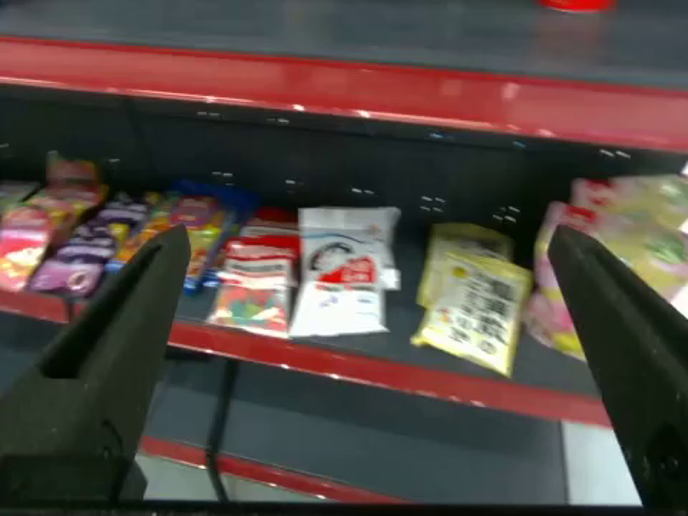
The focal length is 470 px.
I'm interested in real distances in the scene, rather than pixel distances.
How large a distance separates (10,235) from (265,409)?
605 mm

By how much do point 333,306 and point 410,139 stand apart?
293 millimetres

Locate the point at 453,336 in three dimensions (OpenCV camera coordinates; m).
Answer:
(0.154, 0.110, 0.670)

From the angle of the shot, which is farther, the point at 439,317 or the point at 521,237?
the point at 521,237

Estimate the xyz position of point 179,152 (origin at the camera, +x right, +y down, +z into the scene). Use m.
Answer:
(-0.302, -0.195, 0.870)

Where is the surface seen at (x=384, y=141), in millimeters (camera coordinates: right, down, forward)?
(67, -188, 767)

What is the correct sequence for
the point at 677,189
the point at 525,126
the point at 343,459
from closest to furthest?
1. the point at 525,126
2. the point at 677,189
3. the point at 343,459

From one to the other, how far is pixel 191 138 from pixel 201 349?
37.6 cm

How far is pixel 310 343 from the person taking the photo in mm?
686

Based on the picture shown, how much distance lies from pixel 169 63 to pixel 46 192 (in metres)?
0.684

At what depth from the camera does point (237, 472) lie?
3.246 feet

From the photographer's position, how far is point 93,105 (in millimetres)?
834

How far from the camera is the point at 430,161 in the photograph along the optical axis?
780 mm

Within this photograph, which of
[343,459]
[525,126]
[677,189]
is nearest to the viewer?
[525,126]

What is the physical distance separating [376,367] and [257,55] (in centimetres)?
45.4

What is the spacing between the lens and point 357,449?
0.997 metres

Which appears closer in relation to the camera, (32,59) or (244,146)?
(32,59)

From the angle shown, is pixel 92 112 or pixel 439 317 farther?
pixel 92 112

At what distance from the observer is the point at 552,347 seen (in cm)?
68.8

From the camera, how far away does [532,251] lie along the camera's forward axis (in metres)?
0.832

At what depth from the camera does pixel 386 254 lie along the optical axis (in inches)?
29.99

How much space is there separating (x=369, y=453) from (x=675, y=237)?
2.268ft

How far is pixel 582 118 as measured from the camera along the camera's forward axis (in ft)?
1.147
